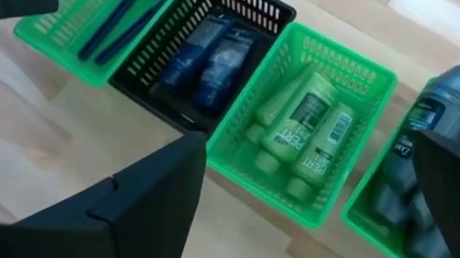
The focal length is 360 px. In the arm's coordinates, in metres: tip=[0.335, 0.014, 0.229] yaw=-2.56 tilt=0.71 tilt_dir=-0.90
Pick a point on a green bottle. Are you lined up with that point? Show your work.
Green bottle: at (315, 161)
Going straight down, the gripper lands at: (314, 195)
Offset right in the picture ≈ 0.001 m
Offset up in the picture ≈ 0.029 m
Picture right, in the arm's axes = (cos(yaw), sin(yaw)) = (cos(-2.56), sin(-2.56)) = (-0.836, -0.549)
Picture up, in the arm's axes = (-sin(yaw), cos(yaw)) = (0.549, -0.836)
Move = offset right · picture right + offset up · picture up = 0.001 · (-0.836, -0.549) + 0.029 · (0.549, -0.836) = (0.015, -0.025) m
New position = tip + move = (0.335, 0.014) + (0.015, -0.025) = (0.350, -0.011) m
Length of the move = √(0.015² + (-0.025)²) = 0.029 m
Lined up (within 0.02 m)? 0.029 ≥ 0.02, so no
